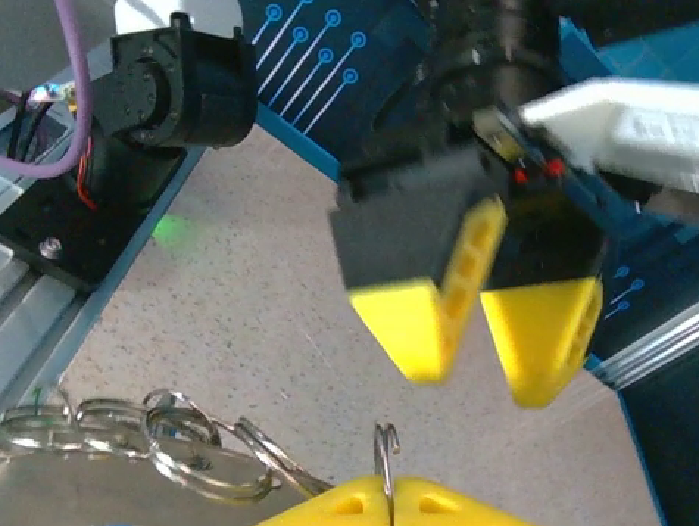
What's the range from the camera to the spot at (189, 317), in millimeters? Roughly 426 mm from the viewpoint.
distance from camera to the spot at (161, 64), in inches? 13.8 in.
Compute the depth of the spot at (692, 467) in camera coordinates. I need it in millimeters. About 752 mm.
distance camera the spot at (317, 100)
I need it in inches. The camera is 28.8 in from the spot at (317, 100).
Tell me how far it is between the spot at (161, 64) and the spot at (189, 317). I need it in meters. Best guess: 0.174 m.
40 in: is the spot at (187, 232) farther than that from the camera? no
